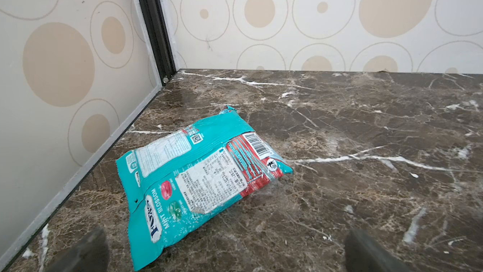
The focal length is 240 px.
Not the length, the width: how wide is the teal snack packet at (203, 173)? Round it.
It measures about 0.15 m.
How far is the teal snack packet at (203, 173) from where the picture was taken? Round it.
It's roughly 0.24 m from the lens.
